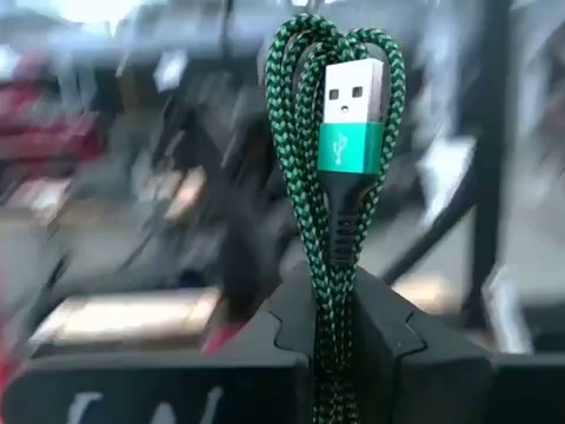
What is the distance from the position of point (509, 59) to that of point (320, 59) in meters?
0.48

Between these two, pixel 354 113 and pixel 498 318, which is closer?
pixel 354 113

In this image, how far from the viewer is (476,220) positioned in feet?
1.67

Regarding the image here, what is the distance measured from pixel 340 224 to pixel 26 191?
250.3 cm

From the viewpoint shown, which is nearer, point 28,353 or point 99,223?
point 28,353

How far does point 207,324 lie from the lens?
666 millimetres

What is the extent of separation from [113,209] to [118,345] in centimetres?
137.6

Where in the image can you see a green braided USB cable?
(330,177)

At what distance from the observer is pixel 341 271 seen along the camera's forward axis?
0.281ft

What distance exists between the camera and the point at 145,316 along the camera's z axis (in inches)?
28.37

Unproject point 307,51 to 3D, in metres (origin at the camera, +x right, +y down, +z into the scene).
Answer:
(0.006, -0.037, 0.088)

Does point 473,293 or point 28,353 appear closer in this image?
point 473,293

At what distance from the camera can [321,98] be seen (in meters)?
0.09

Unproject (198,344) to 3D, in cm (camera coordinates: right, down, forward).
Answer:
(-13.4, 21.2, 61.0)

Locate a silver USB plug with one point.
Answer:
[351,90]

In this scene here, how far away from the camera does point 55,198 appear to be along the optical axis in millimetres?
1975

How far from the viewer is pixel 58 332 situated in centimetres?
67.7

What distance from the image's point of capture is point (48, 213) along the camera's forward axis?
1.80 meters

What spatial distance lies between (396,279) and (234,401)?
0.54 m
